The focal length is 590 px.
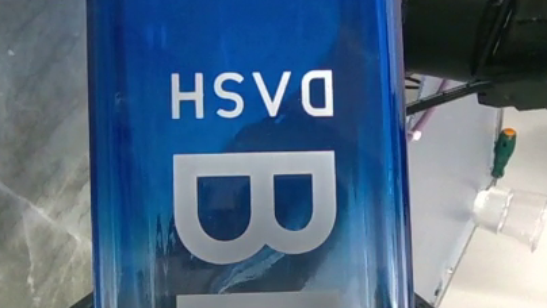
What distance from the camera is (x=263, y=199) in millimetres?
104

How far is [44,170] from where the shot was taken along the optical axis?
20.6 centimetres

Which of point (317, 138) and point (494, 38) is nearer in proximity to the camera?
point (317, 138)

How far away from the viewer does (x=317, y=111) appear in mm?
107

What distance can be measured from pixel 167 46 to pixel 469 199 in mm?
755

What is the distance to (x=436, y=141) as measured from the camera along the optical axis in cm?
59.5

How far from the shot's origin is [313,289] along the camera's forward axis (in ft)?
0.334

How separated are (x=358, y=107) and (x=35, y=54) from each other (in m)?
0.128

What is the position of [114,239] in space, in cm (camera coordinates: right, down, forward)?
(-2.8, 1.5, 10.3)

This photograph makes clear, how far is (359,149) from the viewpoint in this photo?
0.106 metres

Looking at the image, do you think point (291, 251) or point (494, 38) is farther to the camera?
point (494, 38)

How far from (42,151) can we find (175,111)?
0.381ft

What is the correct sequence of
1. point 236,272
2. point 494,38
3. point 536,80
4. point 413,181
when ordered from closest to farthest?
point 236,272
point 536,80
point 494,38
point 413,181

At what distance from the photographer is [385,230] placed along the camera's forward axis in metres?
0.105

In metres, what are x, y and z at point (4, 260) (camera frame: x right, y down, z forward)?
(-0.092, 0.036, 0.199)

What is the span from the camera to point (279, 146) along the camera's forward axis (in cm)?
10.6

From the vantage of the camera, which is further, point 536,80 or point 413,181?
point 413,181

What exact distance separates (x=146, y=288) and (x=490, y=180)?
34.40 inches

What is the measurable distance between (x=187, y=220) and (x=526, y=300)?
1.293 m

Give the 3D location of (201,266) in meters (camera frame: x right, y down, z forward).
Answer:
(-0.013, 0.020, 0.102)

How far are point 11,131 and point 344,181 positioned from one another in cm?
13.1

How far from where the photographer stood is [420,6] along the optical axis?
38.7 centimetres

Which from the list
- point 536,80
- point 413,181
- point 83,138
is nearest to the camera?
point 83,138
